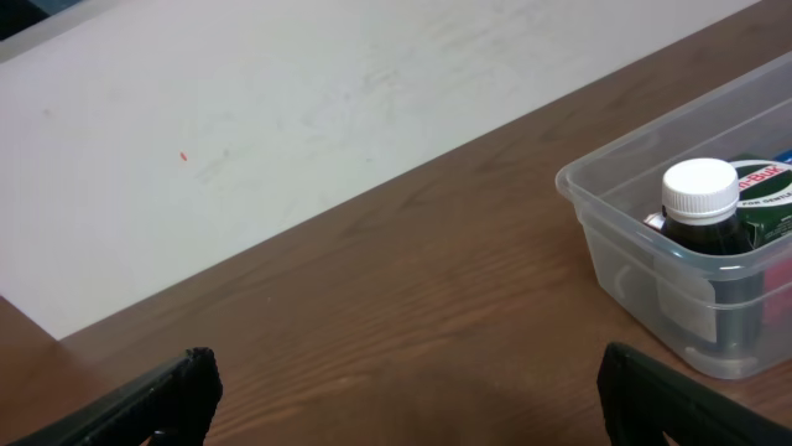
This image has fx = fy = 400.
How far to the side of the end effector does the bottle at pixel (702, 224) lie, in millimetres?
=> About 150 mm to the right, I think.
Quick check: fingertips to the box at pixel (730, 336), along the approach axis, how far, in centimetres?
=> Around 8.8 cm to go.
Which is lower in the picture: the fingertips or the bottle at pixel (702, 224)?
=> In the picture, the fingertips appear lower than the bottle at pixel (702, 224).
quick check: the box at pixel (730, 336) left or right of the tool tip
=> Looks like right.
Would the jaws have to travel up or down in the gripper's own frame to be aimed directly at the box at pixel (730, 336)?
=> The gripper should go down.
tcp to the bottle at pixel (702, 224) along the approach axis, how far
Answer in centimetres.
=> The bottle at pixel (702, 224): 10.6 cm.
